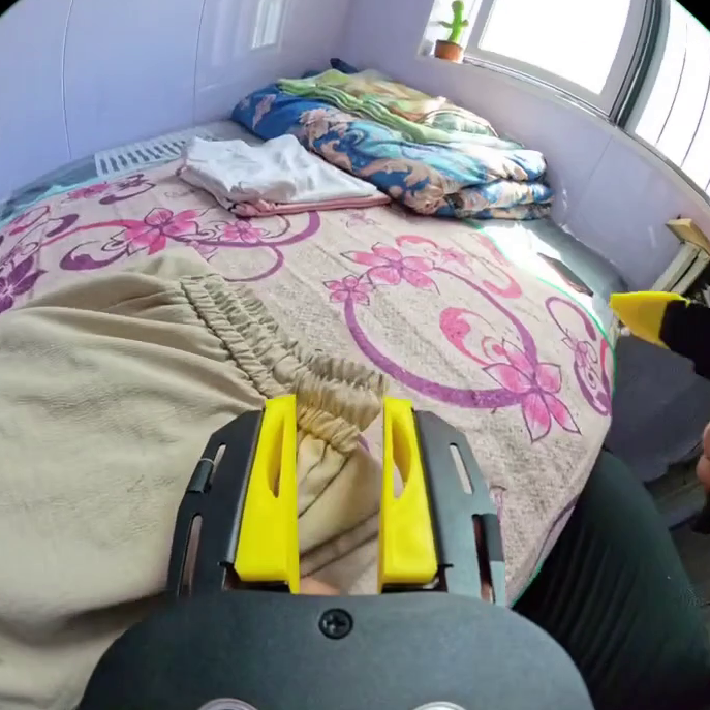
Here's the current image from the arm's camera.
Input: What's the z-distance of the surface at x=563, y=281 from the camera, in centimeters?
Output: Maybe 89.1 cm.
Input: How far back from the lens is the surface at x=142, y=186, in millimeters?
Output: About 718 mm.
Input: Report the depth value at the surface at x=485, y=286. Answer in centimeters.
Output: The camera is 68.4 cm from the surface at x=485, y=286.
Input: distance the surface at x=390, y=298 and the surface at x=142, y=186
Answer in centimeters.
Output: That's roughly 90.1 cm.
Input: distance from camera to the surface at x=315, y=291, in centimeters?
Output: About 50.8 cm from the camera.
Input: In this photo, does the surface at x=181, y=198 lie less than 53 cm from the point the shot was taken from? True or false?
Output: False.
